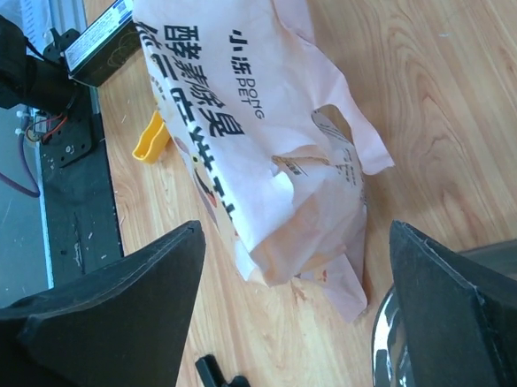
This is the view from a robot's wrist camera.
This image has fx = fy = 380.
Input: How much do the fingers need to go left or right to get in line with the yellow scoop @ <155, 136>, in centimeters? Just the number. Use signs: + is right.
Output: -15.1
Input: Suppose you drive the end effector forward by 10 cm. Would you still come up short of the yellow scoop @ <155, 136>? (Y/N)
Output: Y
